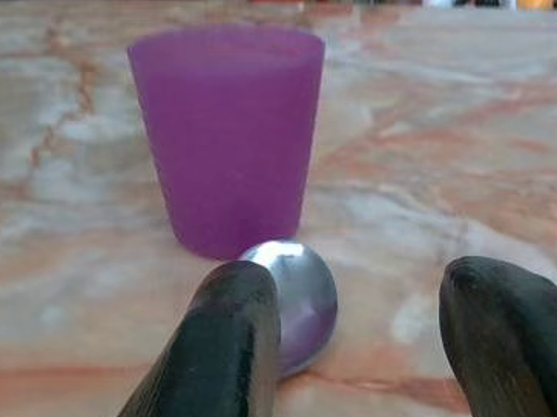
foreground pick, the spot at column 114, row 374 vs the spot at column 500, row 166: The spot at column 114, row 374
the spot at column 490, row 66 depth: 52.5 centimeters
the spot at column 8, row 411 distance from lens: 17.5 centimeters
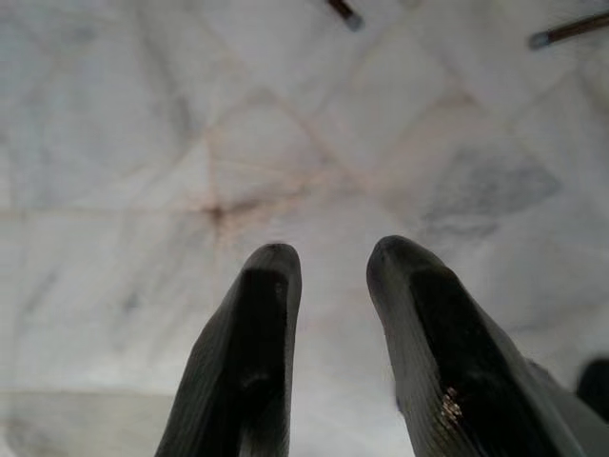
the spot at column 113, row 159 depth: 77.5 centimeters
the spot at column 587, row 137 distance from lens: 73.6 centimeters
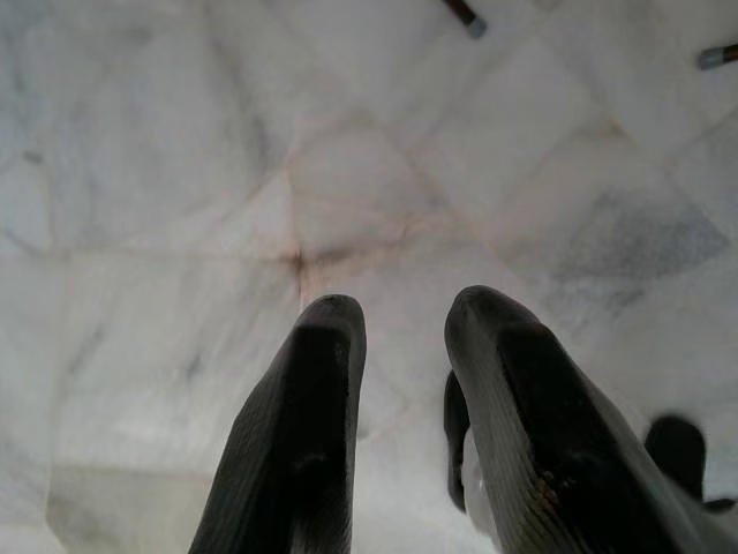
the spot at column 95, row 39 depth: 83.1 centimeters
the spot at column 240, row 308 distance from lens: 69.5 centimeters
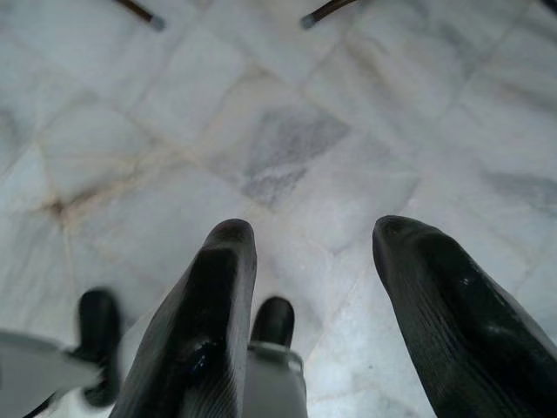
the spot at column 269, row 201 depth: 69.0 centimeters
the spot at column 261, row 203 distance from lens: 68.9 centimeters
